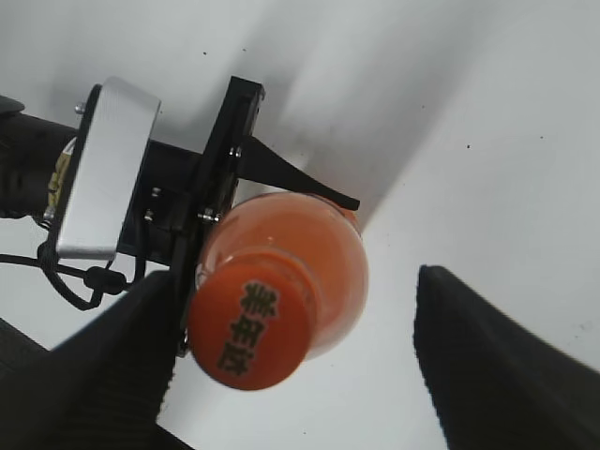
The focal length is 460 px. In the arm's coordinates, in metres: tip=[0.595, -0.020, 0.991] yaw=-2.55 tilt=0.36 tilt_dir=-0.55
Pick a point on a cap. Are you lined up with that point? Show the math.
Cap: pixel (251, 322)
Where the gripper would land: (297, 304)
Gap right in the picture ≈ -0.007 m
Gap up in the picture ≈ 0.002 m
Picture right, in the arm's axes = (cos(yaw), sin(yaw)) = (cos(-2.55), sin(-2.55)) = (-0.830, -0.558)
Picture up, in the arm's axes = (-sin(yaw), cos(yaw)) = (0.558, -0.830)
Move = gap right · picture right + gap up · picture up = -0.007 · (-0.830, -0.558) + 0.002 · (0.558, -0.830) = (0.007, 0.002) m
Target = tip + move = (0.595, -0.020) + (0.007, 0.002) = (0.602, -0.018) m
Length of the move = √(0.007² + 0.002²) = 0.007 m
Lined up (within 0.02 m)? 0.007 < 0.02, so yes
